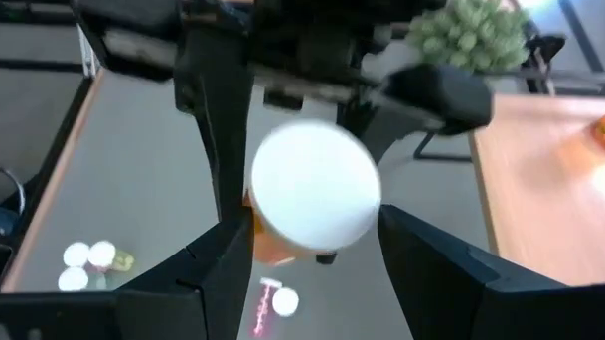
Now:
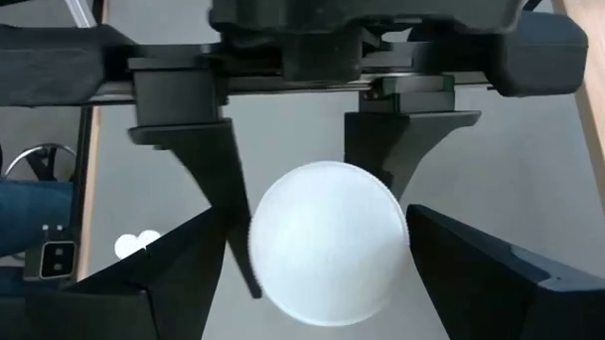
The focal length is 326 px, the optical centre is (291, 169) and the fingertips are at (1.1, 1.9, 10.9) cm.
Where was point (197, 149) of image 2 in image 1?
[219, 114]
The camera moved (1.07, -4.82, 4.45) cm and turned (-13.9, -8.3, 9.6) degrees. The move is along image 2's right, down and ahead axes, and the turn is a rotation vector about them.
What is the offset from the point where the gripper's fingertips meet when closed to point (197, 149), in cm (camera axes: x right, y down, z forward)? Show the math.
In image 1: (219, 114)
Lens distortion: small
With the camera's turn undone = (219, 114) rotated by (13.9, 8.3, -9.6) degrees = (249, 40)
Disparity in y = 40 − 149 = -109 px
Pixels from centre = 40 − 169 = -129 px
Depth = (focal length × move down − pixels from centre × move ahead) / disparity = (326 × (-4.82) − (-129) × 4.45) / (-109) = (-1571.32 − (-574.05)) / (-109) = -997.27 / (-109) = 9.1 cm
Right of the camera = (x − centre x) × depth / focal length = (197 − 291) × 9.1 / 326 = -2.6 cm
Down from the camera = (y − centre y) × depth / focal length = (149 − 169) × 9.1 / 326 = -0.6 cm
Offset = (right, down, depth) − fingertips = (-2.6, -0.6, 9.1) − (1.1, 1.9, 10.9) = (-3.7, -2.5, -1.8) cm
Would the fingertips close on that exact spot? no
